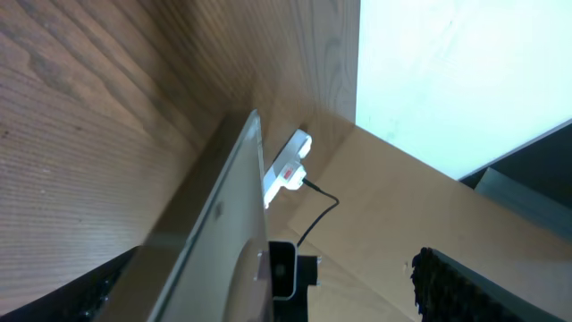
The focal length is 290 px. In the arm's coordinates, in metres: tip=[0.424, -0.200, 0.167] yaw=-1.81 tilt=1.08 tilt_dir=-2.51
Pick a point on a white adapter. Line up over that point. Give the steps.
White adapter: at (284, 174)
Spot straight below the gripper: (1, 51)
Error right in the picture ≈ 0.174 m
Error up in the picture ≈ -0.369 m
Picture right, in the arm's axes = (cos(yaw), sin(yaw)) = (cos(-1.81), sin(-1.81)) = (-0.237, -0.972)
Picture up, in the arm's axes = (-sin(yaw), cos(yaw)) = (0.972, -0.237)
Move = error right × picture right + error up × picture up = 0.174 × (-0.237, -0.972) + (-0.369) × (0.972, -0.237) = (-0.400, -0.082) m
New position = tip + move = (0.424, -0.200) + (-0.400, -0.082) = (0.024, -0.282) m
Distance to move = √((-0.400)² + (-0.082)²) = 0.408 m
Lined up already (within 0.02 m)? 0.408 ≥ 0.02, so no
